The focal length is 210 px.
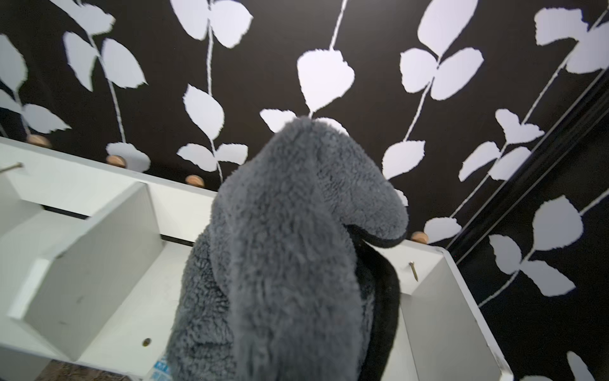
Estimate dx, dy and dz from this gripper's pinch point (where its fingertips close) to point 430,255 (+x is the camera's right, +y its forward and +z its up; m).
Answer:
(0.153, 0.165, -0.017)

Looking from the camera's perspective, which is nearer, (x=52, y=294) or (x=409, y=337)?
(x=52, y=294)

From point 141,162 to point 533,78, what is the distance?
802mm

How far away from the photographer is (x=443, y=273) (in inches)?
9.87

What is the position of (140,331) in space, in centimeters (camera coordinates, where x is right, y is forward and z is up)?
(-17.4, 23.1, -13.7)

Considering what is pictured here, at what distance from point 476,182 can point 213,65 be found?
594mm

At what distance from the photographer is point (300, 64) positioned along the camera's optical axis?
14.69 inches

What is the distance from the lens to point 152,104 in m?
0.431

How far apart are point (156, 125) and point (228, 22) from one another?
253 millimetres

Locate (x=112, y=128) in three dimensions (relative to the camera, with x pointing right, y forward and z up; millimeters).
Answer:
(-415, 467, 136)

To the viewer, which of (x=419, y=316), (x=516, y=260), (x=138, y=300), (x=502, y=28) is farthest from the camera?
(x=516, y=260)

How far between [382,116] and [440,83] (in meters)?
0.105

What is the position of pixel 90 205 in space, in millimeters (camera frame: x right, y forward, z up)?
(-265, 268, -12)

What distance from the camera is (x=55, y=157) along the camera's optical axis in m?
0.237

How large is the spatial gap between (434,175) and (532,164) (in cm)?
17.8

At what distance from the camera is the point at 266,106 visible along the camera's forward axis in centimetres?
41.6

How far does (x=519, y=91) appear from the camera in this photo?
1.233 ft

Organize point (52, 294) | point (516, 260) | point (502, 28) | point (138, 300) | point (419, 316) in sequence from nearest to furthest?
point (52, 294) < point (138, 300) < point (419, 316) < point (502, 28) < point (516, 260)

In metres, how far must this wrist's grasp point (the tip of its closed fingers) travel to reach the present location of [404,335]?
0.269

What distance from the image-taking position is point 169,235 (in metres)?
0.286

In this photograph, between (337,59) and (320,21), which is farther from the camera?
(337,59)

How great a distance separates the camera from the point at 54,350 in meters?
0.182

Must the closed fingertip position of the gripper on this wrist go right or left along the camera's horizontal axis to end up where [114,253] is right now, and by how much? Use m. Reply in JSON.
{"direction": "left", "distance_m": 0.197}

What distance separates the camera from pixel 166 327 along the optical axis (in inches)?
9.35

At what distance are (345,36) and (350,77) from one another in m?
0.058

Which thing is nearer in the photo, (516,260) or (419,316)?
(419,316)

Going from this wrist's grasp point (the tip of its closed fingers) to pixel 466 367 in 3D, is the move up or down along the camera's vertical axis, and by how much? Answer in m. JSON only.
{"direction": "down", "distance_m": 0.099}
